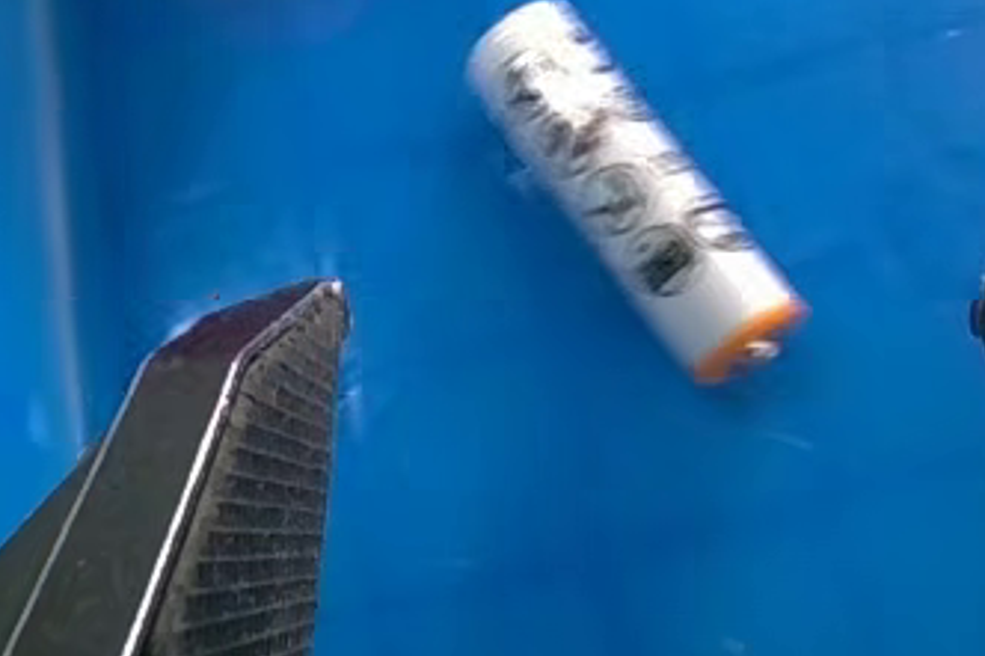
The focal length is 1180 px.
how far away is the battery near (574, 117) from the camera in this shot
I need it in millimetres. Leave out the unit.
133

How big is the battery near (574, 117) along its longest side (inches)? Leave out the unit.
2.0

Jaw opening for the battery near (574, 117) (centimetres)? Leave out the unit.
1.5

